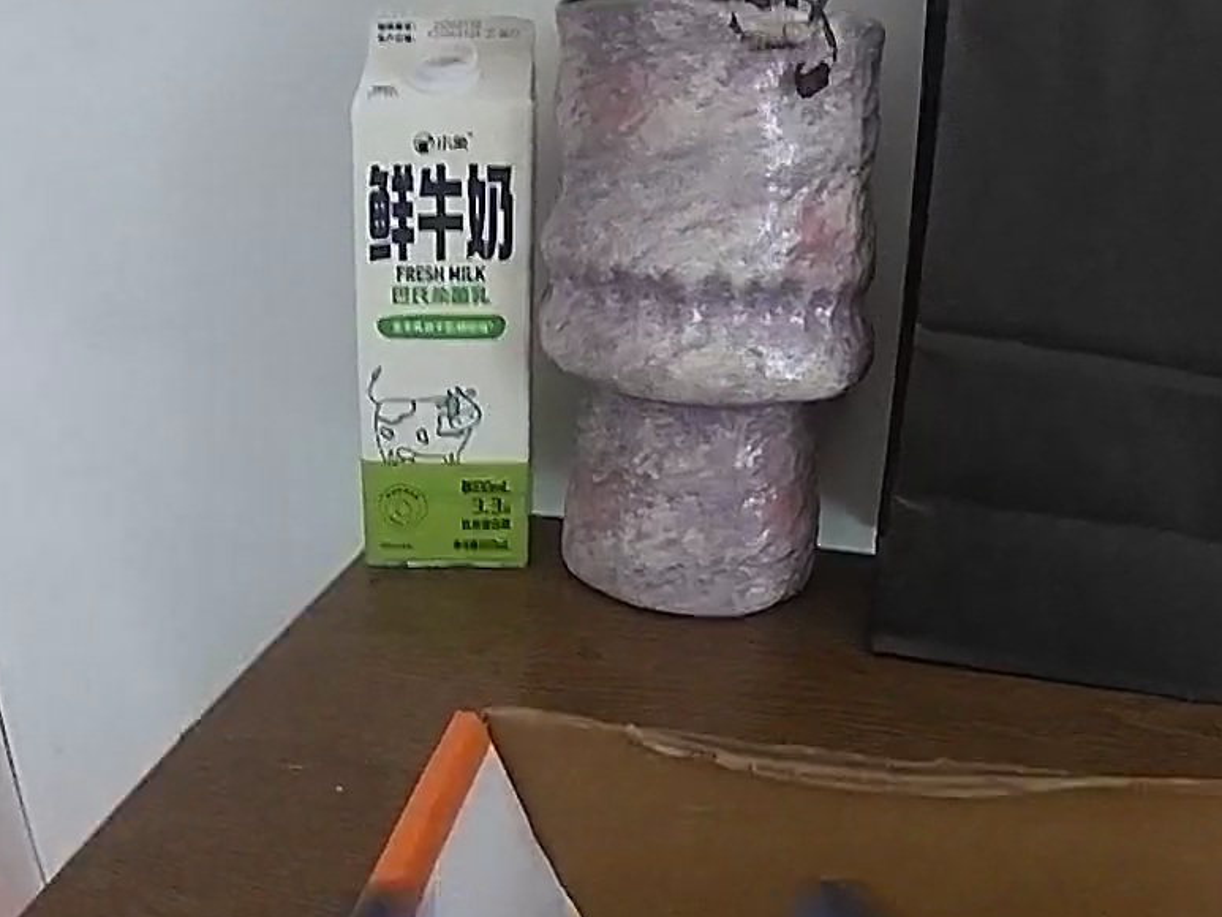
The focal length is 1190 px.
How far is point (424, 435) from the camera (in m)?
0.491
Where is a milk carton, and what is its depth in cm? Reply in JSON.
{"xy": [446, 87], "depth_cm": 43.4}
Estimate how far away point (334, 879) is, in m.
0.331
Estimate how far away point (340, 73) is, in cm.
52.8
